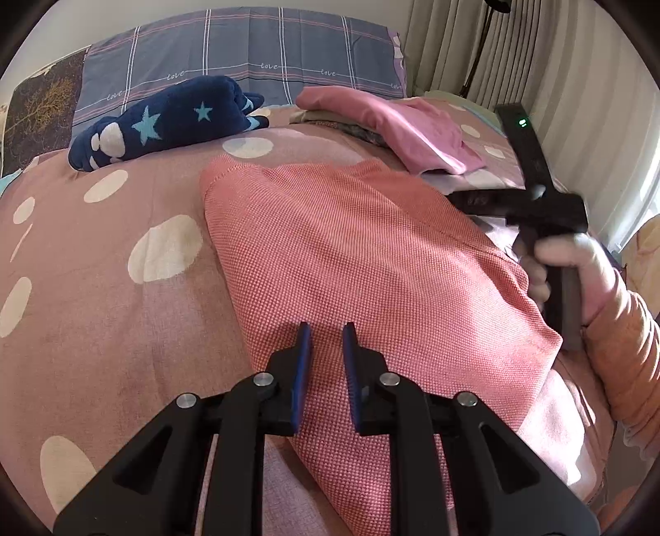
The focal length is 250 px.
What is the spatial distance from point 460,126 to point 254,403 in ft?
2.833

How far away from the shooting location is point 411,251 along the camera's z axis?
0.156m

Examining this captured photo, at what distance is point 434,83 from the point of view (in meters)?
1.067

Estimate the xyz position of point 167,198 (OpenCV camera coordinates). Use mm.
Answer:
(-152, -66, 200)

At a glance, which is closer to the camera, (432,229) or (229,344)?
(229,344)

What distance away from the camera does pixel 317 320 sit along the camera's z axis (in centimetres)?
11.6

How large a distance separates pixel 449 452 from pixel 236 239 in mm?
141

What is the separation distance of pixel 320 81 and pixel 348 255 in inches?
39.10

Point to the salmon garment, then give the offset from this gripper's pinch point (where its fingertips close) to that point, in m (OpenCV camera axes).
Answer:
(351, 256), offset (0.013, -0.042, 0.013)

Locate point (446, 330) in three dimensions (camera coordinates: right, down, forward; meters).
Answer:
(0.064, 0.033, 0.123)

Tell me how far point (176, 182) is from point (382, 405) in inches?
10.43

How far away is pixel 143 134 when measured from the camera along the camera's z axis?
24.9 centimetres

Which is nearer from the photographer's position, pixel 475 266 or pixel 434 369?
pixel 434 369

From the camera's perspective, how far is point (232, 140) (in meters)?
0.295

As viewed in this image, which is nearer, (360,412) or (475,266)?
(360,412)

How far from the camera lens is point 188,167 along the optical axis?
24.2 centimetres

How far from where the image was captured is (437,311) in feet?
0.422

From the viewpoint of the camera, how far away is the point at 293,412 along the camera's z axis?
6.4 centimetres
